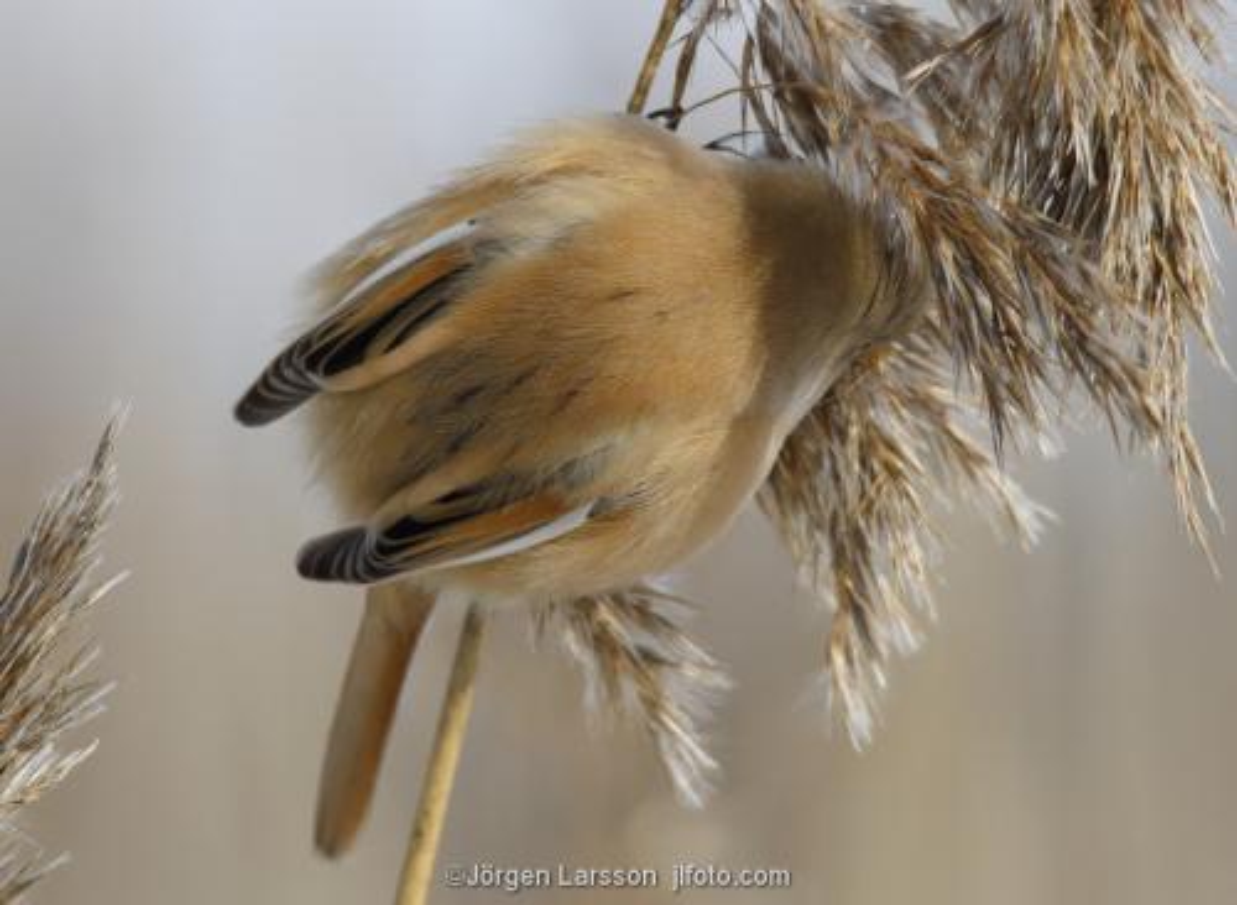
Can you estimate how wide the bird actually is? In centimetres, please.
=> 5.4 cm
